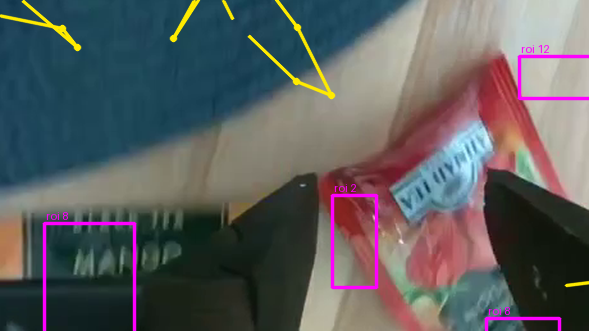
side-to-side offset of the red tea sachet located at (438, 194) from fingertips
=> 0.4 inches right
